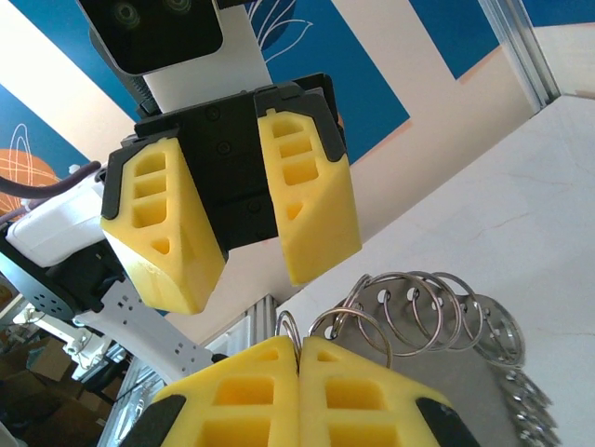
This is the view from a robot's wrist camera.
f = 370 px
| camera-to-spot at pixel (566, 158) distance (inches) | 22.0 |
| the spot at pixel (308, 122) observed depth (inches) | 5.0 |
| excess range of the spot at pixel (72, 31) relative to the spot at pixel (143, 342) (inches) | 5.2 |
